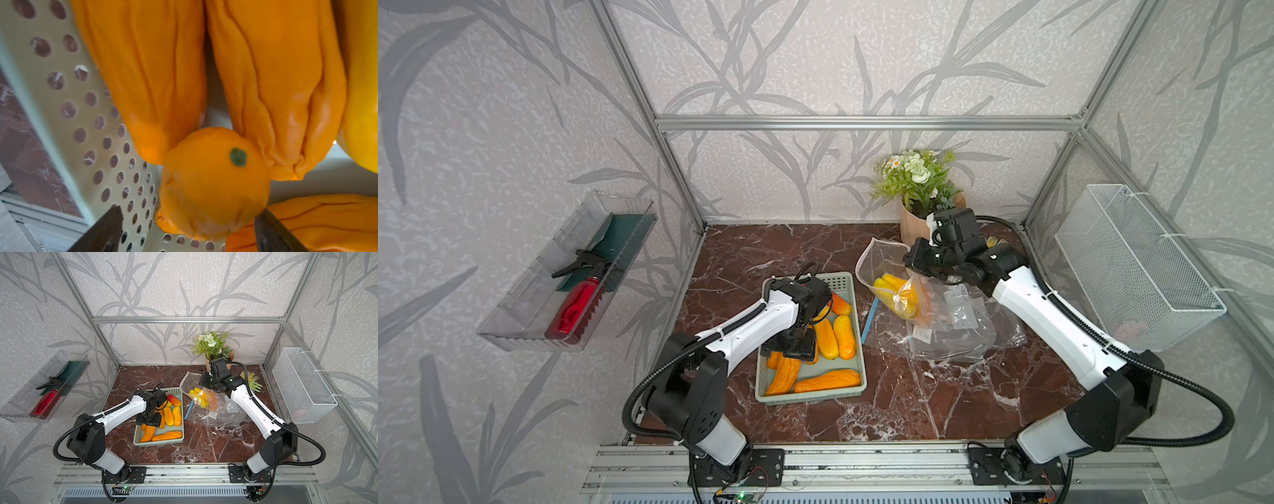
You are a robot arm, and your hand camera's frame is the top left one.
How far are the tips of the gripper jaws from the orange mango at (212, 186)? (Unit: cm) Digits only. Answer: 4
